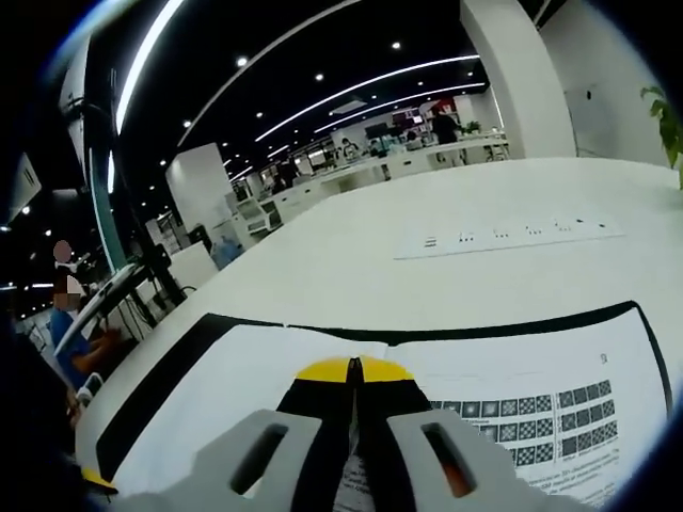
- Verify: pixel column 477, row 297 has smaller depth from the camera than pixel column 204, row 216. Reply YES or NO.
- YES
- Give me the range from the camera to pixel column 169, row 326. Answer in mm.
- 298 millimeters
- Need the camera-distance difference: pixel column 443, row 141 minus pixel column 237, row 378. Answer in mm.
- 3282 millimeters
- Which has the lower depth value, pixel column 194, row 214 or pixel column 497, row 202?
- Pixel column 497, row 202
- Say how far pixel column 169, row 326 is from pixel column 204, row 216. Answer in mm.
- 4422 millimeters
